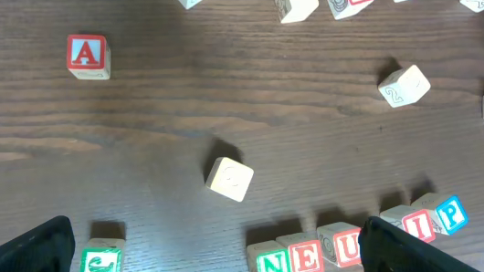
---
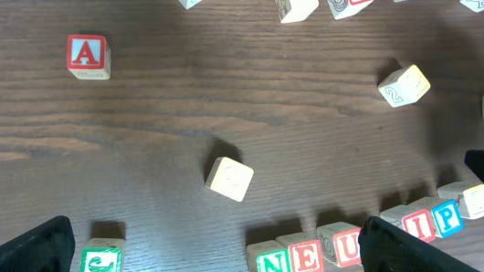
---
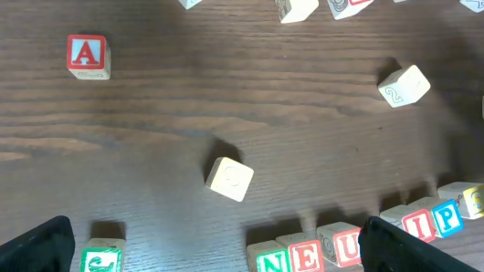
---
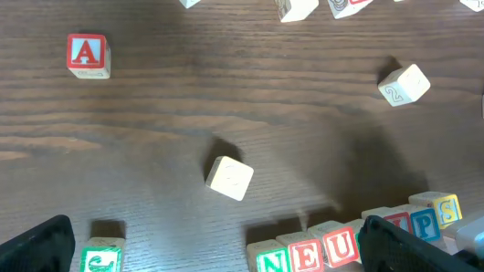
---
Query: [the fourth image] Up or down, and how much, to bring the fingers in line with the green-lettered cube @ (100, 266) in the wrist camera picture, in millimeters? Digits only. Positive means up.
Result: -125
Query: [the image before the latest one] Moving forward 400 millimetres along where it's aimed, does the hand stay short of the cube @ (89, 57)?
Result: No
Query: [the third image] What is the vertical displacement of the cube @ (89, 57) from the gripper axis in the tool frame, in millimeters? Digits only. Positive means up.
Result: 18
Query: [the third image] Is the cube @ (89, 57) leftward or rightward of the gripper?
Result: left
